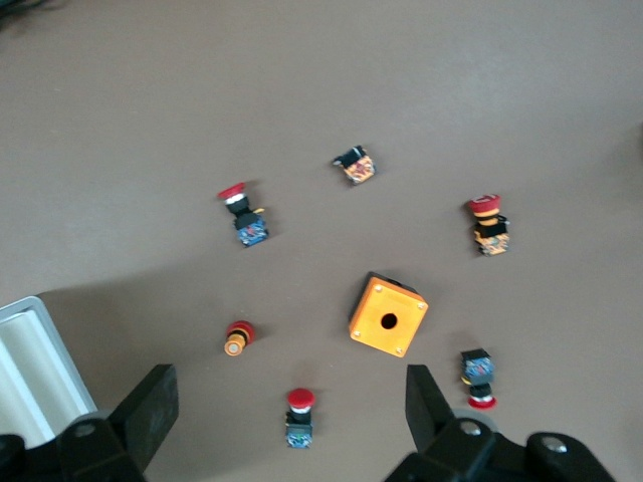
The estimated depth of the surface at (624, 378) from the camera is 0.569m.
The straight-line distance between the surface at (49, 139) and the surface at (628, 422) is 0.912m.
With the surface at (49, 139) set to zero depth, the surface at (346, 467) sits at 0.099m.
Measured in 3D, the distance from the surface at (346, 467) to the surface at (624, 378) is 0.435m.
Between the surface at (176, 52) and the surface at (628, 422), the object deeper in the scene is the surface at (628, 422).
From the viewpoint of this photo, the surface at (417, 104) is 0.491m away.
